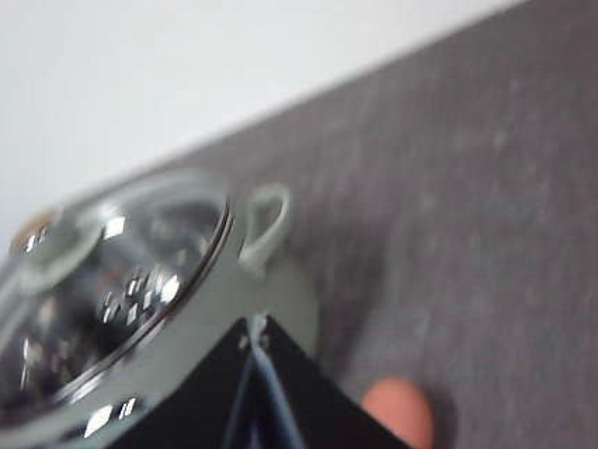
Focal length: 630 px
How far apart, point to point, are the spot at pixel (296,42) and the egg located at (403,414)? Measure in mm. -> 579 millimeters
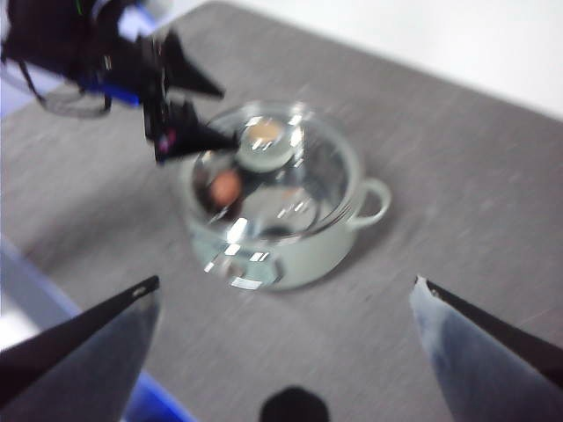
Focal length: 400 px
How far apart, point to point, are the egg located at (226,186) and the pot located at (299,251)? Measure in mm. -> 155 millimeters
